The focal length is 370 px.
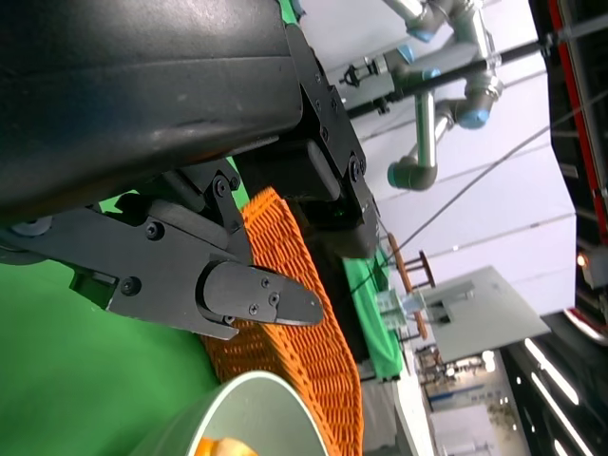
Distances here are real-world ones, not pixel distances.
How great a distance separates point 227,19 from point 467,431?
5339 millimetres

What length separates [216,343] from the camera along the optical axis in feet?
1.076

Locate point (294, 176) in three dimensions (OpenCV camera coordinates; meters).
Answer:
(-0.005, -0.016, 0.117)

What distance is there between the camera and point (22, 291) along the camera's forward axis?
8.02 inches

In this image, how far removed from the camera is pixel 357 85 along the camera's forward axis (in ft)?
4.357

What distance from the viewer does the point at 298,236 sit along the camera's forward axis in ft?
1.489

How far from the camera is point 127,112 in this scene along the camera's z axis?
0.055m

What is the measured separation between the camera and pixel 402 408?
1.036 meters

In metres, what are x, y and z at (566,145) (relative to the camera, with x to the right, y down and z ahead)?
(2.279, -0.733, 3.282)

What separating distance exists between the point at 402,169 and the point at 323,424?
1264 mm

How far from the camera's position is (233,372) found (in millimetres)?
331

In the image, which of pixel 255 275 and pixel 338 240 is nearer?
pixel 255 275

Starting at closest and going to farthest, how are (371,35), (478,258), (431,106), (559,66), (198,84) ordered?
(198,84), (431,106), (371,35), (478,258), (559,66)

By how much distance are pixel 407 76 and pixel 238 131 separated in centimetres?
135.8

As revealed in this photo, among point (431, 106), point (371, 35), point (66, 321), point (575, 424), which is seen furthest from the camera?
point (575, 424)

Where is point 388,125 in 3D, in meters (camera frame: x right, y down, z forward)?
(0.359, -0.473, 1.724)

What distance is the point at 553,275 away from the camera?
1886 mm

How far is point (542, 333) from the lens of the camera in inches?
44.46

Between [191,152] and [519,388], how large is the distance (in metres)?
5.282

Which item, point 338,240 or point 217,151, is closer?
point 217,151

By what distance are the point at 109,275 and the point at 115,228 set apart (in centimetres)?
1.0

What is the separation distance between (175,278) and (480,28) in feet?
5.342

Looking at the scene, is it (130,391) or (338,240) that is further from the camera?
(130,391)
